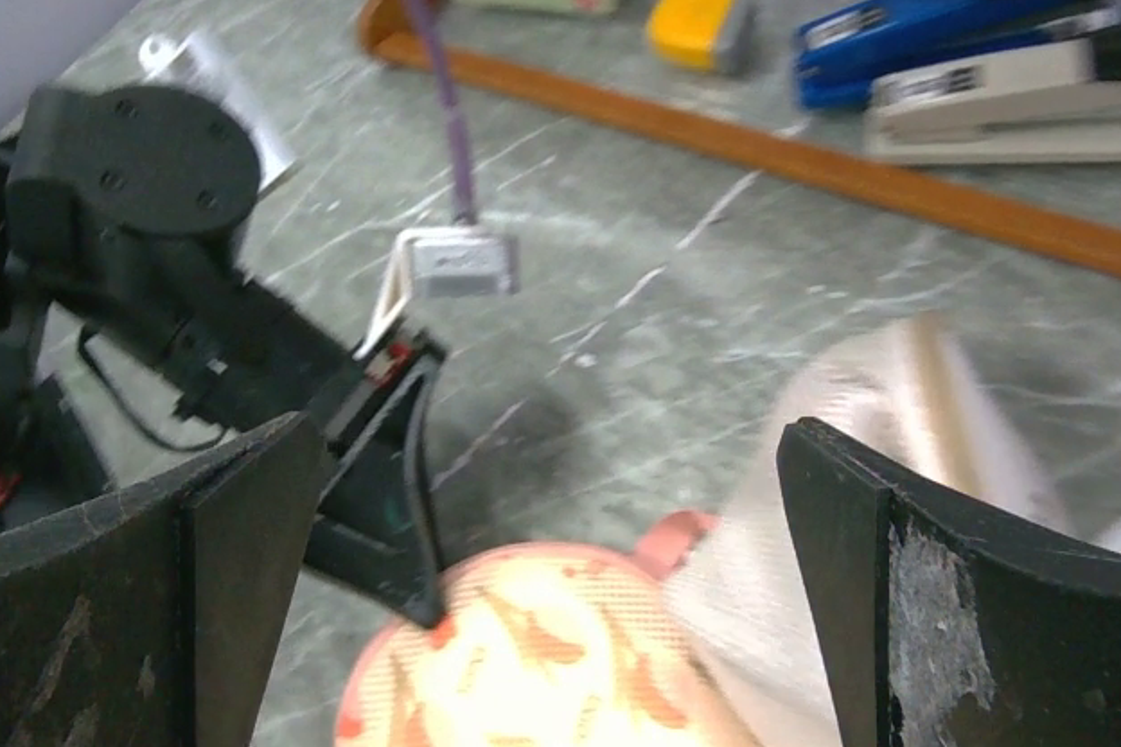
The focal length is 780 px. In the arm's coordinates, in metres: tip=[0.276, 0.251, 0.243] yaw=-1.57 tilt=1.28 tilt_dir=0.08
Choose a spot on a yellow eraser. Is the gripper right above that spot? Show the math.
Yellow eraser: pixel (701, 24)
Spot straight below the gripper: (709, 564)
Gap right in the picture ≈ 0.020 m
Gap up in the picture ≈ 0.277 m
Picture right, in the arm's axes = (cos(yaw), sin(yaw)) = (cos(-1.57), sin(-1.57)) = (0.001, -1.000)
Picture up, in the arm's axes = (-sin(yaw), cos(yaw)) = (1.000, 0.001)
Move = gap right × picture right + gap up × picture up = 0.020 × (0.001, -1.000) + 0.277 × (1.000, 0.001) = (0.277, -0.020) m
New position = tip + move = (0.276, 0.251) + (0.277, -0.020) = (0.553, 0.231) m
Distance to move = √(0.277² + (-0.020)²) = 0.278 m
Lined up (within 0.02 m)? 0.278 ≥ 0.02, so no
